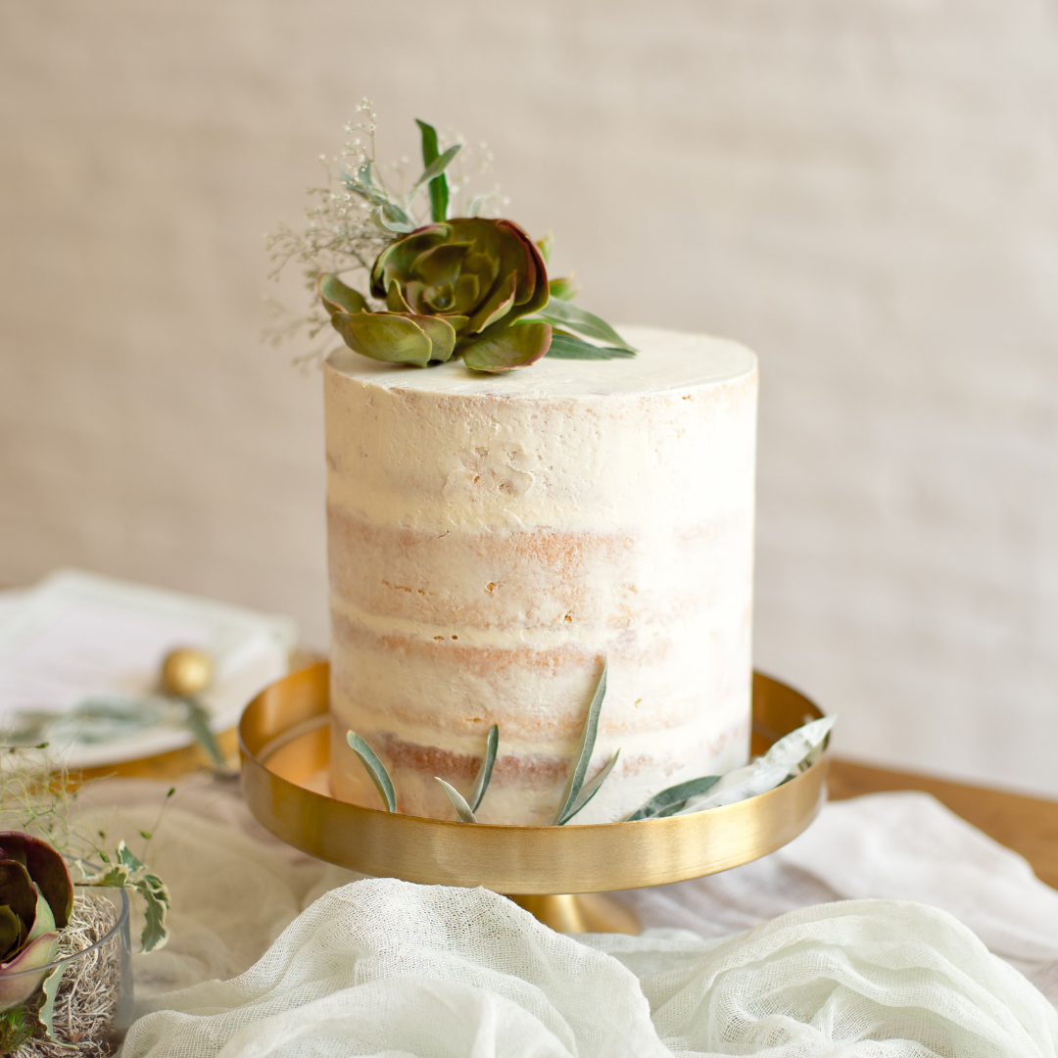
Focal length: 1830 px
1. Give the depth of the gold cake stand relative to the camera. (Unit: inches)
24.6 in
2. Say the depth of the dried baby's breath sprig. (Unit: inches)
27.6 in
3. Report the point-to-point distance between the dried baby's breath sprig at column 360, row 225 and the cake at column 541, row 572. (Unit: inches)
6.3 in
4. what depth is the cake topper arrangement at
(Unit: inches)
26.4 in
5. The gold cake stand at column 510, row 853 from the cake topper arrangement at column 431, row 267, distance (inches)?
8.4 in
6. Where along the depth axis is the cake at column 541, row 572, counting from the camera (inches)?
25.2 in
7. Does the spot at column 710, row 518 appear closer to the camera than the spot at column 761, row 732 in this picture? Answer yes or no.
yes
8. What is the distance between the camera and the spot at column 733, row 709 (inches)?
27.4 in
